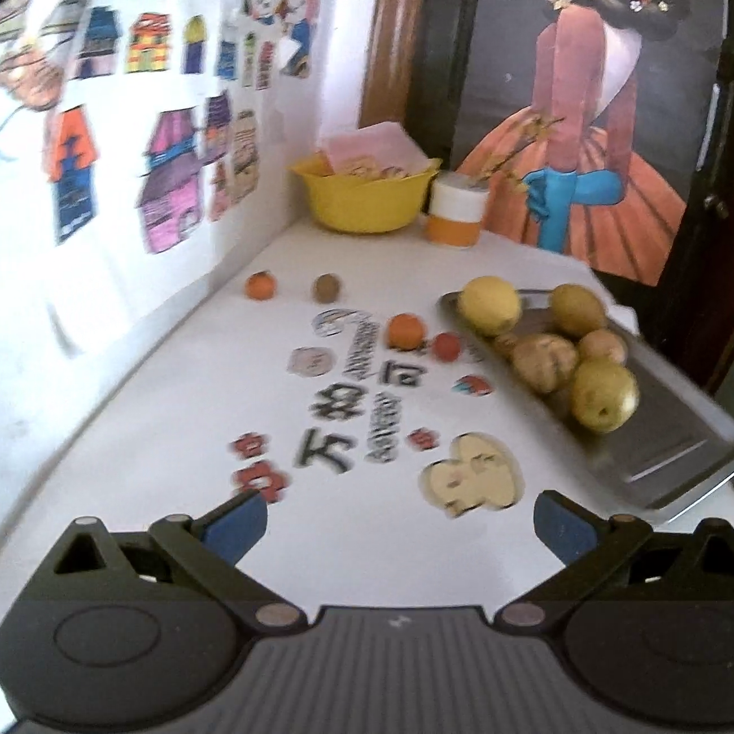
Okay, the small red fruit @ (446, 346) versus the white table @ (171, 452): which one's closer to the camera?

white table

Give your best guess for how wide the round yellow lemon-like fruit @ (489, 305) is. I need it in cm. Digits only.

5.7

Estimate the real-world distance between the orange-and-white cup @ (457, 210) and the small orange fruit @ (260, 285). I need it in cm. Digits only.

31.1

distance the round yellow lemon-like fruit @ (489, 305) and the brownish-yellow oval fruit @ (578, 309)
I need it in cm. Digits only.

10.2

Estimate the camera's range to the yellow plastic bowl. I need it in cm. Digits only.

50.6

